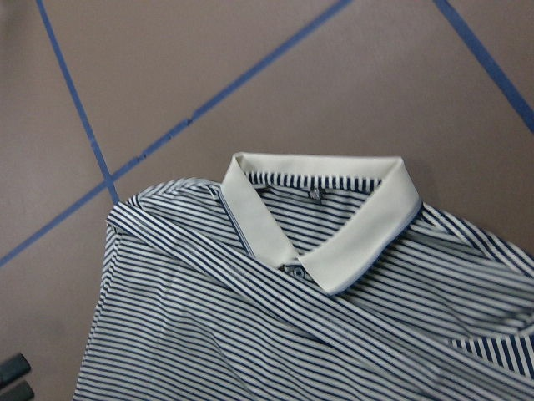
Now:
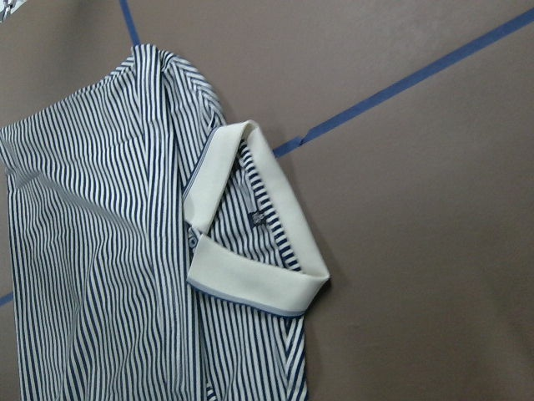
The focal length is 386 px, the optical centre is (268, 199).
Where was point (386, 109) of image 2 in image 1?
[249, 90]
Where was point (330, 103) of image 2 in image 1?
[209, 89]
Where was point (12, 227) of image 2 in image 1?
out of view
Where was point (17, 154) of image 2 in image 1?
out of view
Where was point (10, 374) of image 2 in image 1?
out of view
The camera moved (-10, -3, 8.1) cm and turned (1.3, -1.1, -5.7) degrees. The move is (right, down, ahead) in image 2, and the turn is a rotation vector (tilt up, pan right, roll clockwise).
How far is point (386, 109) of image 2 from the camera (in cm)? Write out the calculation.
Match in image 1: (249, 90)
Lens distortion: small
With the camera's turn undone = (249, 90) rotated by (-1.3, 1.1, 5.7) degrees = (267, 98)
Disparity in x = 267 - 386 = -119 px
Pixels from centre = 267 - 268 = -1 px
Depth = (focal length · move right - pixels from centre · move ahead) / disparity = (386 · (-10) - (-1) · 8.1) / (-119) = (-3860 - (-8.1)) / (-119) = -3851.9 / (-119) = 32.4 cm
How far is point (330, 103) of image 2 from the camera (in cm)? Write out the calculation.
Match in image 1: (209, 89)
Lens distortion: small
With the camera's turn undone = (209, 89) rotated by (-1.3, 1.1, 5.7) degrees = (228, 94)
Disparity in x = 228 - 330 = -102 px
Pixels from centre = 228 - 268 = -40 px
Depth = (focal length · move right - pixels from centre · move ahead) / disparity = (386 · (-10) - (-40) · 8.1) / (-102) = (-3860 - (-324)) / (-102) = -3536 / (-102) = 34.7 cm
